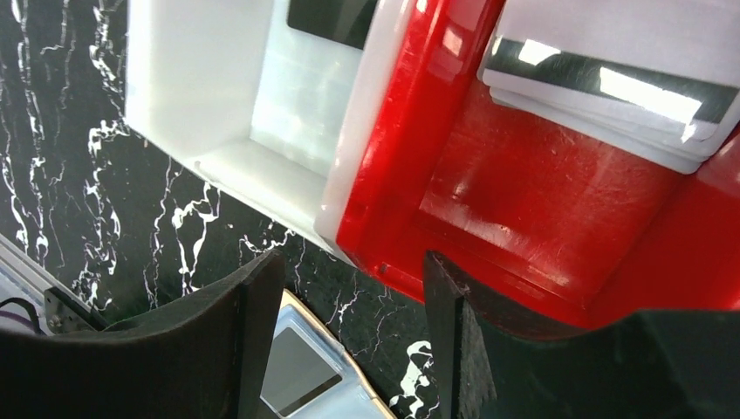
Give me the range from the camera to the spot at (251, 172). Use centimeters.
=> 21.2
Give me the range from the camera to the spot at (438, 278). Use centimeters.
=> 11.5
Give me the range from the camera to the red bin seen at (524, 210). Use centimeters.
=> 18.6
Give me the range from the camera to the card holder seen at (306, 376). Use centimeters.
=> 27.6
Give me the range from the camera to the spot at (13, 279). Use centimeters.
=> 48.9
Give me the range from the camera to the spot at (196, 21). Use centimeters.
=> 17.3
